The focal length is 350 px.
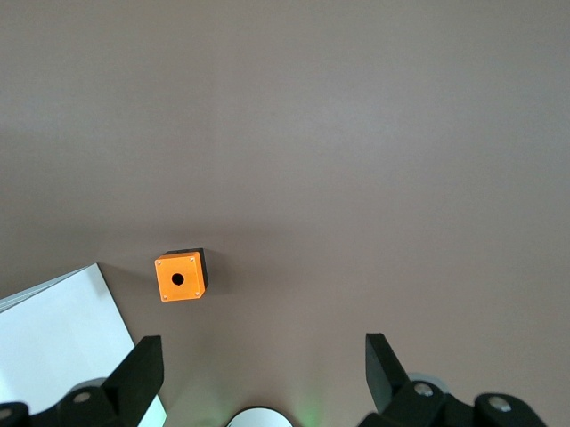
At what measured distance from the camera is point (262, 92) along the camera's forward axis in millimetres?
612

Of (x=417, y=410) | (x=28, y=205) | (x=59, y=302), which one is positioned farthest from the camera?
(x=28, y=205)

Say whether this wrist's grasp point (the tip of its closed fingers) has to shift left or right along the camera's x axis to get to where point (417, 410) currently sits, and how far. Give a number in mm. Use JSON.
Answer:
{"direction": "right", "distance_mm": 47}

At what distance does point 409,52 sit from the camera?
597 millimetres

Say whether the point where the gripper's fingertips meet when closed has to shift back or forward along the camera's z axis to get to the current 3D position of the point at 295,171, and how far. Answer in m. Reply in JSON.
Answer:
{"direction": "forward", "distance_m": 0.469}

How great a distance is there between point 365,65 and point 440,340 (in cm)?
54.3

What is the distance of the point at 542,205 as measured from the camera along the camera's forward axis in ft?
2.08

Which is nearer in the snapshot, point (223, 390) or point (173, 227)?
point (173, 227)

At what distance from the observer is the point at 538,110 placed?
608 millimetres

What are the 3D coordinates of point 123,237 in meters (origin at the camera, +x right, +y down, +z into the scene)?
(-0.313, 0.042, 0.656)

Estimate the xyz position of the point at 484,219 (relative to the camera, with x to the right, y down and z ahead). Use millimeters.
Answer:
(368, 8, 639)

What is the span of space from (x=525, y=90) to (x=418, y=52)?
203mm

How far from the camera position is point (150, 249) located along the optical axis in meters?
0.66

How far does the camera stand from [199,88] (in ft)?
2.01

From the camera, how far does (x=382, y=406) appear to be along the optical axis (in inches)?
5.00

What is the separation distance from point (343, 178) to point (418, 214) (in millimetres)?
156

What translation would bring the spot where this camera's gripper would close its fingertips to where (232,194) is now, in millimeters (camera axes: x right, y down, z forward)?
(-91, -98, 477)

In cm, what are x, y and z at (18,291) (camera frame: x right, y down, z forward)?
(-52.9, 15.1, 67.2)

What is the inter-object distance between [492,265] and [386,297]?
0.21 m

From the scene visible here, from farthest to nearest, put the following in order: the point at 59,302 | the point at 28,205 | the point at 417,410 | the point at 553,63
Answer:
1. the point at 28,205
2. the point at 553,63
3. the point at 59,302
4. the point at 417,410

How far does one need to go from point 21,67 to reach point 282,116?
0.48 metres

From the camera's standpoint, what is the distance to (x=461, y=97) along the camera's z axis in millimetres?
607

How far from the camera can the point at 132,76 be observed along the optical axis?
61.2 centimetres

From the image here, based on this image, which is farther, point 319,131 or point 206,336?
point 206,336

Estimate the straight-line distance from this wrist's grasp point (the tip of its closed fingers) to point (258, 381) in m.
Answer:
0.60

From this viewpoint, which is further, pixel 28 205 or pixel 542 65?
pixel 28 205

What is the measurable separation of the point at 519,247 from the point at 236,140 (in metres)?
0.57
